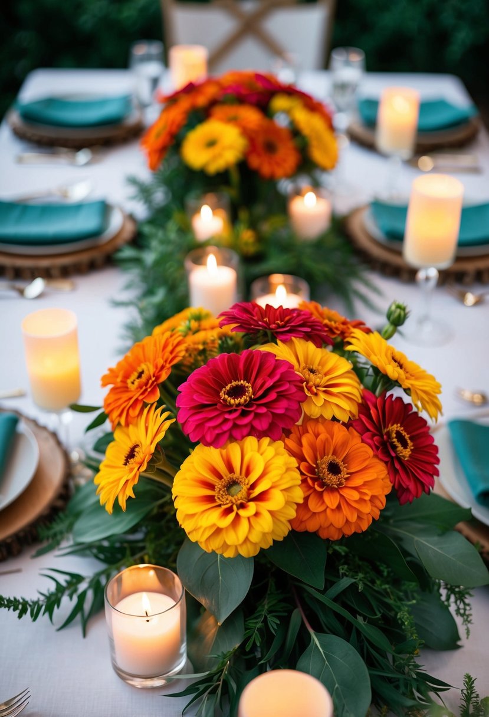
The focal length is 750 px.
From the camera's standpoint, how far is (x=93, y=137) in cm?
187

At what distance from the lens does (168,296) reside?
1.23 meters

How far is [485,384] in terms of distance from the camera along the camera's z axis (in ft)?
3.67

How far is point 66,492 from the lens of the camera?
871 mm

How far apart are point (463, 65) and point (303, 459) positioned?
4010 mm

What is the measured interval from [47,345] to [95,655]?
0.36 meters

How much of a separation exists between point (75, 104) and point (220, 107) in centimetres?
70

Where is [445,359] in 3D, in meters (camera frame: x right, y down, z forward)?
(0.32, 0.00, 1.17)

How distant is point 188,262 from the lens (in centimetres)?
116

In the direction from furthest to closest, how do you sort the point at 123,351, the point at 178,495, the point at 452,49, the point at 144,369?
the point at 452,49 → the point at 123,351 → the point at 144,369 → the point at 178,495

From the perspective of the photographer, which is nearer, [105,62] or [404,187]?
[404,187]

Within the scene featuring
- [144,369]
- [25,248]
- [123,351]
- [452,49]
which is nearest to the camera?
[144,369]

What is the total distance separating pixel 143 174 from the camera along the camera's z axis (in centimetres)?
175

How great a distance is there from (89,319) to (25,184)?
584 mm

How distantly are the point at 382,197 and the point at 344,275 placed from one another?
0.42 metres

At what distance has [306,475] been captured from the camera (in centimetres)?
60

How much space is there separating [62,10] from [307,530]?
11.9ft

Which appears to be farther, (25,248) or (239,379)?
(25,248)

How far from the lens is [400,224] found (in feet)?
4.71

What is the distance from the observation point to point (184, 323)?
780 mm

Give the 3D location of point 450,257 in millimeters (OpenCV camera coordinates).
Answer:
(332, -163, 1204)

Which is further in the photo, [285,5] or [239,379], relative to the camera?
[285,5]

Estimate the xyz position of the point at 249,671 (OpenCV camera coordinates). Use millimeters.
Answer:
(4, 260, 621)
